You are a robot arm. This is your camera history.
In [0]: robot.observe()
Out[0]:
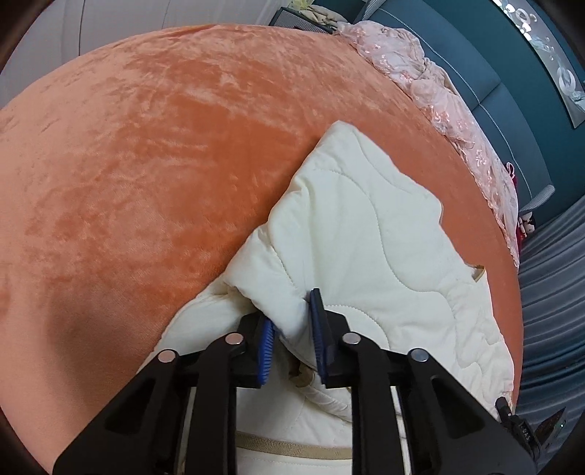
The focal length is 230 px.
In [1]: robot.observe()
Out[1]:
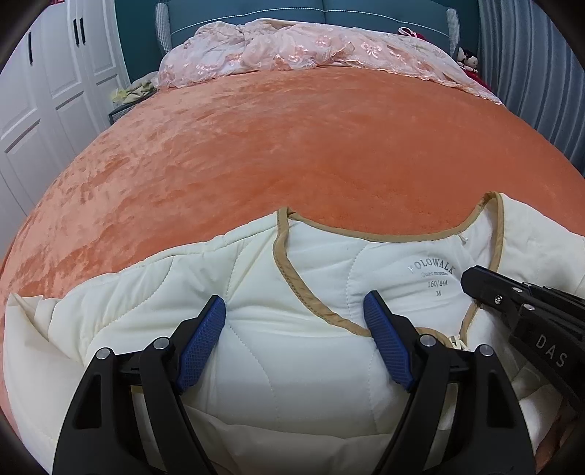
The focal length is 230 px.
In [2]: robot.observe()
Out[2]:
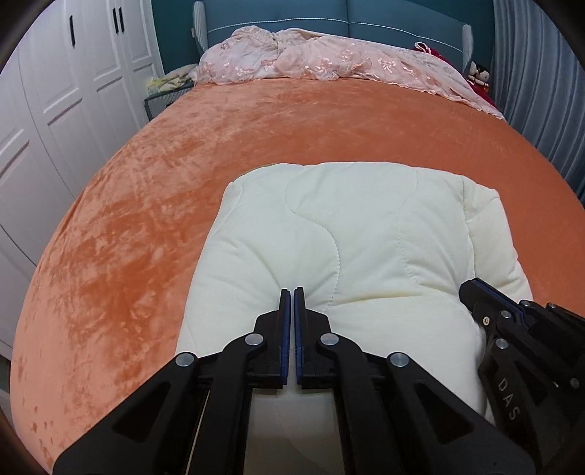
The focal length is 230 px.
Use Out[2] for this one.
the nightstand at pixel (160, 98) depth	1112 mm.
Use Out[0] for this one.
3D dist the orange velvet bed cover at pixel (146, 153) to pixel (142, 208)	50 mm.
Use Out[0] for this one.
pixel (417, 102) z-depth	794 mm.
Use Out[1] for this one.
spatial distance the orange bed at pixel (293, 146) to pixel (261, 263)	139 mm.
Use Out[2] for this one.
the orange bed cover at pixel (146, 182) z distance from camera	340 mm.
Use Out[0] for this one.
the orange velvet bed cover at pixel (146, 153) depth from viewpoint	141 mm.
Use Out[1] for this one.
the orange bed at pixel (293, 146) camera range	214 mm.
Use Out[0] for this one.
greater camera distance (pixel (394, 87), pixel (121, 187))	Pixel (394, 87).
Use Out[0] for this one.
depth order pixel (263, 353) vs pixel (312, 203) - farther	Pixel (312, 203).
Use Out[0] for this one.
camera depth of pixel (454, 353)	168 mm.
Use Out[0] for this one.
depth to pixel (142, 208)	126 mm.
